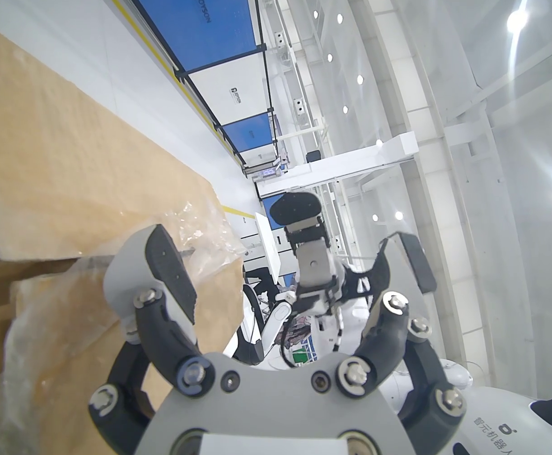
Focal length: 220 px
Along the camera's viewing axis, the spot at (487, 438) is 0.3 metres out.
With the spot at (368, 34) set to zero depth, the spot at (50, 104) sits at -4.7 metres.
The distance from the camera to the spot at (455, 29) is 3.5 metres.
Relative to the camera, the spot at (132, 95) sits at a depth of 1.5 metres.
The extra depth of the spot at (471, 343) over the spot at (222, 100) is 1.4 metres.
